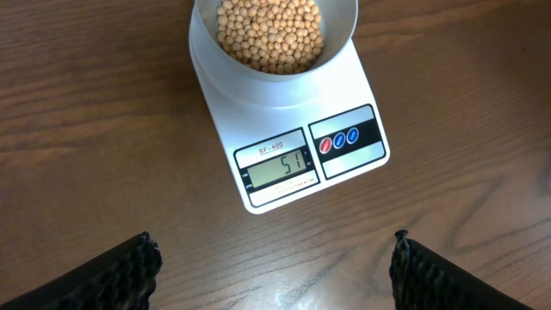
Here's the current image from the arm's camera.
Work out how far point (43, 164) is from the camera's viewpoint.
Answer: 9.5 inches.
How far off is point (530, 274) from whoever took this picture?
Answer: 12.1 inches.
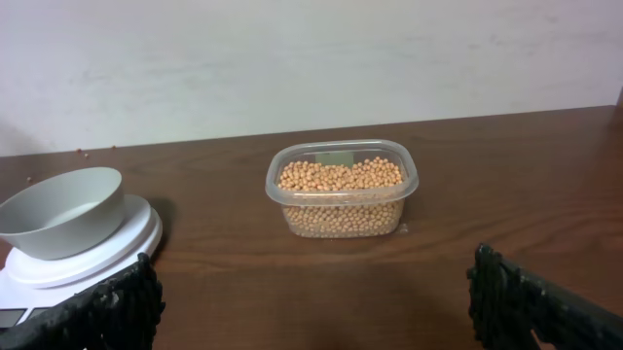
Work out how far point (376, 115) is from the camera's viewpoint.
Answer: 23.9 inches.
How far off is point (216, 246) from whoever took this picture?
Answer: 14.3 inches.
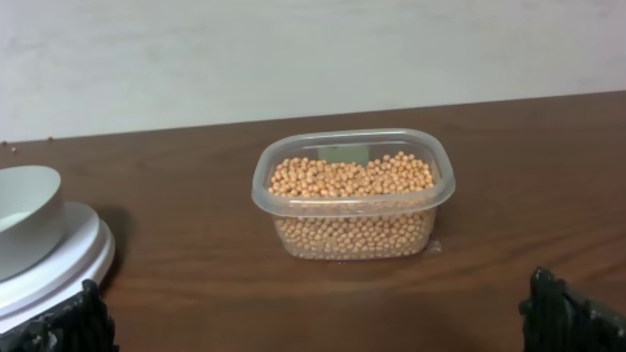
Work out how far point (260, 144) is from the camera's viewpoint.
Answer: 22.0 inches.
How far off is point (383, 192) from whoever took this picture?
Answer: 13.2 inches.
